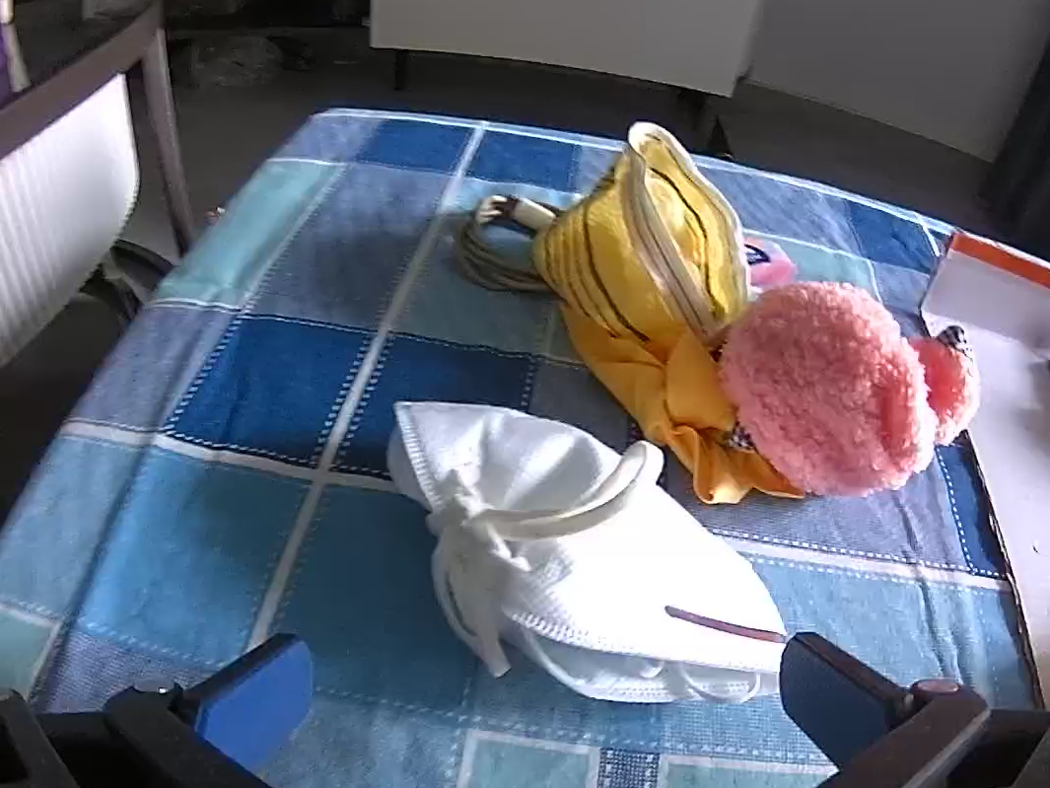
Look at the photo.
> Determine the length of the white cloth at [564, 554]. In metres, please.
0.097m
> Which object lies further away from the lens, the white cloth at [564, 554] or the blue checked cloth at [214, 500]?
The blue checked cloth
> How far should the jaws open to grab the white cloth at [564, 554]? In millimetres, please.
59mm
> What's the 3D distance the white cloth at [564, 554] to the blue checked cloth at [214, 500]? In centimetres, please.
11.7cm
